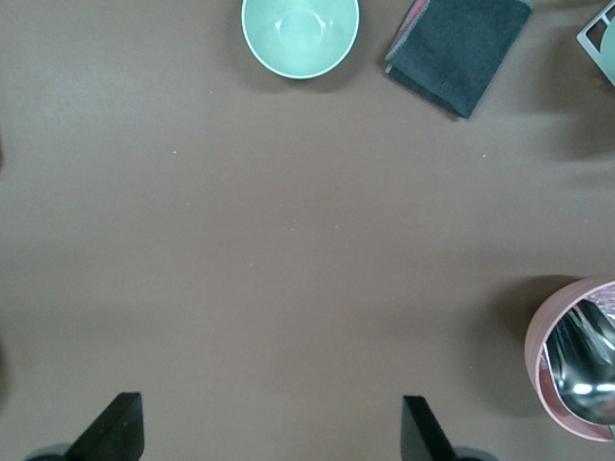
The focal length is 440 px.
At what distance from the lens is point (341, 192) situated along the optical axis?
0.53 meters

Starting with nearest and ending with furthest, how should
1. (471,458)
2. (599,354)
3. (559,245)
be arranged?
1. (471,458)
2. (599,354)
3. (559,245)

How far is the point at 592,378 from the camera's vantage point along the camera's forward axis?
1.626 feet

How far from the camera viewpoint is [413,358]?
57.1cm

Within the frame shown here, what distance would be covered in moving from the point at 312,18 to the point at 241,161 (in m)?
0.18

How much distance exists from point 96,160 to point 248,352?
11.96 inches

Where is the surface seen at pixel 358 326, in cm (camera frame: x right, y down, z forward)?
(6.6, 12.4, 56.4)

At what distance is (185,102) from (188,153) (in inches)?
2.31

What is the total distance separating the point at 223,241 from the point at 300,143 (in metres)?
0.15

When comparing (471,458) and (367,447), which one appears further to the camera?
(367,447)

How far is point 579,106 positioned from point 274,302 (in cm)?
43.3

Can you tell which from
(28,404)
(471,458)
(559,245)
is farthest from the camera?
(28,404)

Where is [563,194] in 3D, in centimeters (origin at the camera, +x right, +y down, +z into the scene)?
(31.1, -4.4, 53.5)

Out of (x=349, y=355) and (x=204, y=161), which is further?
(x=349, y=355)

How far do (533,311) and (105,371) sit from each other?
56.6 centimetres

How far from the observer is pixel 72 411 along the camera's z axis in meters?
0.58

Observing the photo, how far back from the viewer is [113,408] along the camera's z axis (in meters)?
0.13

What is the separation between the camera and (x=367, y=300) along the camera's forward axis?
1.829 feet

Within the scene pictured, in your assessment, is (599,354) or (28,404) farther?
(28,404)

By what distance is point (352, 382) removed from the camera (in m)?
0.58

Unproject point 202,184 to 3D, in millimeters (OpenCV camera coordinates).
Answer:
(-126, -55, 533)

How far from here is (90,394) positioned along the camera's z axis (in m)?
0.58

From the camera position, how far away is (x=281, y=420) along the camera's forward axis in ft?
1.92
